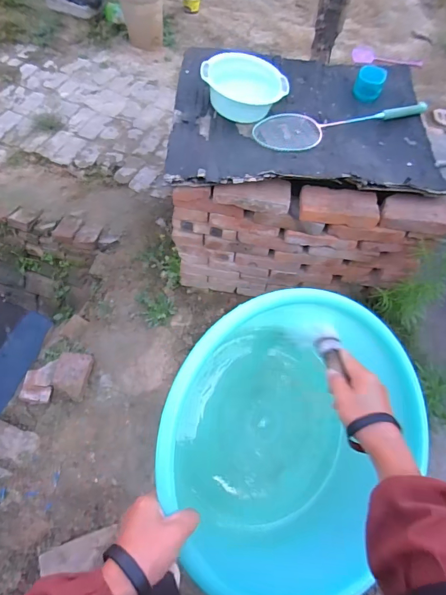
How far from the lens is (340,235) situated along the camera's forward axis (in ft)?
3.86

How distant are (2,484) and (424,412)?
1.30 meters

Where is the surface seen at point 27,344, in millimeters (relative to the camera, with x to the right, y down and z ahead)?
(-1001, 242, 1897)

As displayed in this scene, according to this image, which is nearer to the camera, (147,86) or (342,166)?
(342,166)

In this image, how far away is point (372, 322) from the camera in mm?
519

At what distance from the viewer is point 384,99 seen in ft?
4.47

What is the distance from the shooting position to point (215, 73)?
3.931 feet

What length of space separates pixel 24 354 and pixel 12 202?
77.6cm

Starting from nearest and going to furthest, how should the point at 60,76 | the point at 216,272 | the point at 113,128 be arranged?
the point at 216,272 → the point at 113,128 → the point at 60,76

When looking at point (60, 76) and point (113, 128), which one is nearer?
point (113, 128)

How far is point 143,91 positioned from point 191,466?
2.48 m

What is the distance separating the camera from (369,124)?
1297mm

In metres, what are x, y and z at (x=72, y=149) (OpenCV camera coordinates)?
(-0.832, -0.814, 2.040)

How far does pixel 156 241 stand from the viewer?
5.675ft

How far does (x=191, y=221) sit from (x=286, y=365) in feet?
2.52

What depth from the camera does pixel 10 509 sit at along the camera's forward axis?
1.19 meters

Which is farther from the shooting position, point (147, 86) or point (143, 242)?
point (147, 86)

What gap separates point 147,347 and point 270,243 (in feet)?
2.13

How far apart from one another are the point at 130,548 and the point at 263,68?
134.1 centimetres

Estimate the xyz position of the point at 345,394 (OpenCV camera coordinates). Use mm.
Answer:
(143, 113, 430)

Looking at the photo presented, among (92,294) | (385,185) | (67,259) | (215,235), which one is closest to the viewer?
(385,185)

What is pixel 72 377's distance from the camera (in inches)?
54.64

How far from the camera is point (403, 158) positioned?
119.5 centimetres
